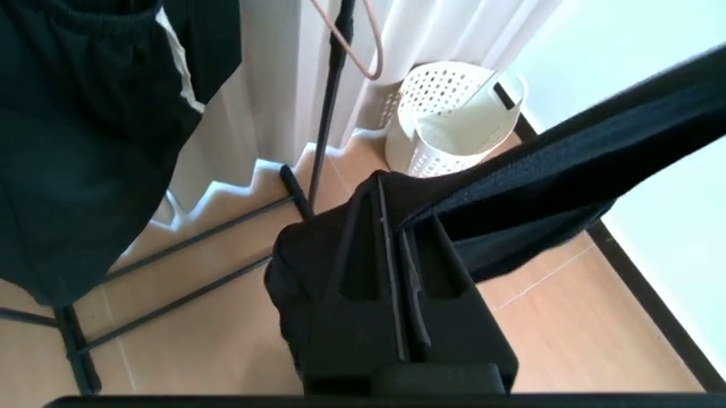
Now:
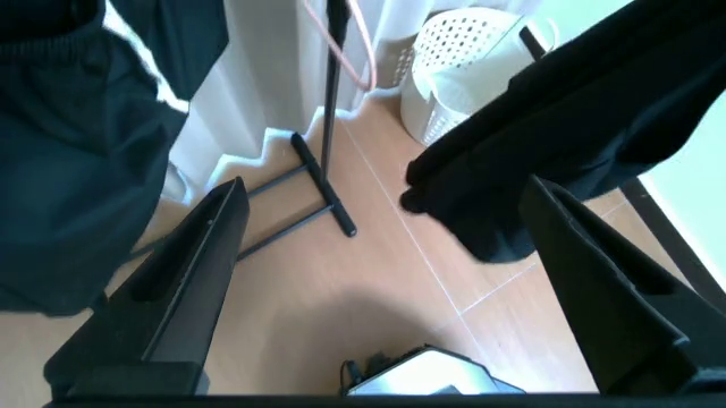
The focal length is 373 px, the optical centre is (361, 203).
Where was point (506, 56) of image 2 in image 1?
[482, 107]
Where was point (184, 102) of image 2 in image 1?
[201, 104]
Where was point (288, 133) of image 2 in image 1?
[278, 165]
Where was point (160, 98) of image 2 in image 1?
[183, 95]
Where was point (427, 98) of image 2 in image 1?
[410, 136]
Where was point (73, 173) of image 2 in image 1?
[103, 148]
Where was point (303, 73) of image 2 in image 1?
[299, 106]
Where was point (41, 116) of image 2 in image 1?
[89, 90]
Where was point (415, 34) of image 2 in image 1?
[401, 81]
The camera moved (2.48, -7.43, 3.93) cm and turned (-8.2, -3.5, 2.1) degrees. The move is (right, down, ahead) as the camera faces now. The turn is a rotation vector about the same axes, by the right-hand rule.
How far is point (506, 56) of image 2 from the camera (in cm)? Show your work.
In image 1: (482, 107)
Lens distortion: small
Without the rotation = (482, 107) rotated by (8.2, 3.5, -2.1) degrees = (510, 39)
Shift in y = 39 - 56 = -17 px
Pixels from centre = 39 - 203 = -164 px
Depth = (focal length · move down - pixels from centre · move ahead) / shift = (373 · (-7.43) - (-164) · 3.93) / (-17) = (-2771.39 - (-644.52)) / (-17) = -2126.87 / (-17) = 125.1 cm
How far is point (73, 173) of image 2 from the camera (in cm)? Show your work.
In image 1: (103, 148)
Lens distortion: small
Without the rotation = (103, 148) rotated by (8.2, 3.5, -2.1) degrees = (126, 104)
Shift in y = 104 - 173 = -69 px
Pixels from centre = 104 - 203 = -99 px
Depth = (focal length · move down - pixels from centre · move ahead) / shift = (373 · (-7.43) - (-99) · 3.93) / (-69) = (-2771.39 - (-389.07)) / (-69) = -2382.32 / (-69) = 34.5 cm
